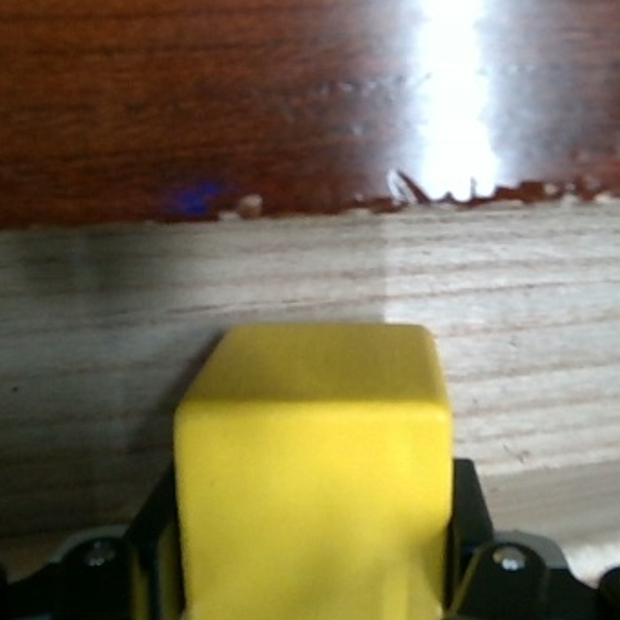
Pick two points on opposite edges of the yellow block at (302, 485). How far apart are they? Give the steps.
Physical span ≈ 5.0 cm
Edges: (177, 485), (451, 485)
Apparent span = 451 - 177 = 274 px
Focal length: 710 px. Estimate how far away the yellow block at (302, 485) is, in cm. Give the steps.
Distance from the camera = focal length · physical span / apparent span = 710 · 5.0 / 274 = 13.0 cm
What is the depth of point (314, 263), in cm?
18.9
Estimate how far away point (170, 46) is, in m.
0.098
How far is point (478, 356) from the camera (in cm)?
20.0
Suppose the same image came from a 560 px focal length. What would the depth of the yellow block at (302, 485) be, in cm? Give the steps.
Distance from the camera = focal length · physical span / apparent span = 560 · 5.0 / 274 = 10.2 cm
